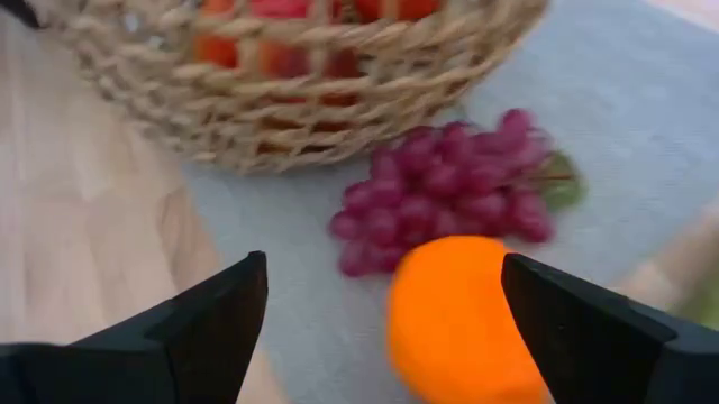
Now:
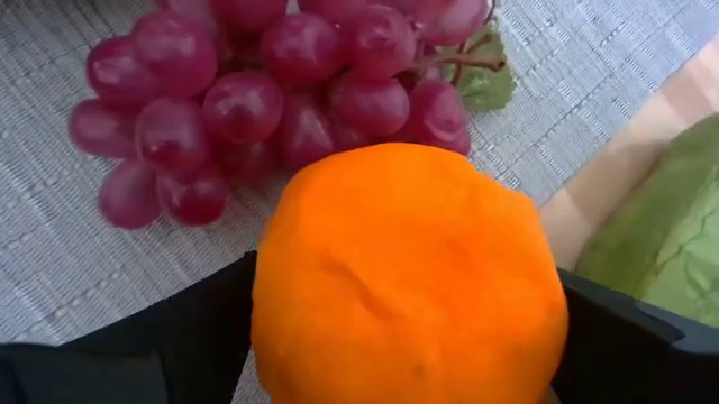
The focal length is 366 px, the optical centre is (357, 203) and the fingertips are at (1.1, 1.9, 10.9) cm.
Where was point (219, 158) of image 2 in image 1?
[400, 237]
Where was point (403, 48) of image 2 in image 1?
[493, 176]
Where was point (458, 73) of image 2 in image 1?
[543, 184]
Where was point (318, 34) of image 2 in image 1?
[447, 174]
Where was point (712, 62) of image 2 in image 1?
out of view
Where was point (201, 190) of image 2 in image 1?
[390, 254]
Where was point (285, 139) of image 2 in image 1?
[434, 226]
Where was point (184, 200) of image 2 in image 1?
[382, 259]
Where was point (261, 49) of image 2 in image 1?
[422, 182]
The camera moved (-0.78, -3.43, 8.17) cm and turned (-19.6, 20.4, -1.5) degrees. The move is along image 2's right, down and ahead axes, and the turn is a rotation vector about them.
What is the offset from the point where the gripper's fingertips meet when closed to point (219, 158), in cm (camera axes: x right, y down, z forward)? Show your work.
In image 1: (400, 237)
Lens distortion: small
With the camera's turn undone = (400, 237) rotated by (19.6, -20.4, 1.5) degrees = (267, 107)
Disparity in y = 107 - 158 = -51 px
Pixels from centre = 107 - 203 = -96 px
Depth = (focal length * move down - pixels from centre * move ahead) / disparity = (366 * (-3.43) - (-96) * 8.17) / (-51) = (-1255.38 - (-784.32)) / (-51) = -471.06 / (-51) = 9.2 cm
Right of the camera = (x - centre x) * depth / focal length = (219 - 357) * 9.2 / 366 = -3.5 cm
Down from the camera = (y - centre y) * depth / focal length = (158 - 203) * 9.2 / 366 = -1.1 cm
Offset = (right, down, depth) - fingertips = (-3.5, -1.1, 9.2) - (1.1, 1.9, 10.9) = (-4.6, -3.0, -1.7) cm
Is that point where the fingertips would close? no
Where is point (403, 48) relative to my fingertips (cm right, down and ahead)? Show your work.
In image 1: (493, 176)
Lens distortion: small
With the camera's turn undone = (493, 176) rotated by (19.6, -20.4, 1.5) degrees = (363, 49)
Disparity in x = 363 - 403 = -40 px
Pixels from centre = 363 - 357 = 6 px
Depth = (focal length * move right - pixels from centre * move ahead) / disparity = (366 * (-0.78) - 6 * 8.17) / (-40) = (-285.48 - 49.02) / (-40) = -334.5 / (-40) = 8.4 cm
Right of the camera = (x - centre x) * depth / focal length = (403 - 357) * 8.4 / 366 = 1.1 cm
Down from the camera = (y - centre y) * depth / focal length = (48 - 203) * 8.4 / 366 = -3.6 cm
Offset = (right, down, depth) - fingertips = (1.1, -3.6, 8.4) - (1.1, 1.9, 10.9) = (0.0, -5.5, -2.5) cm
Is that point where the fingertips would close? no
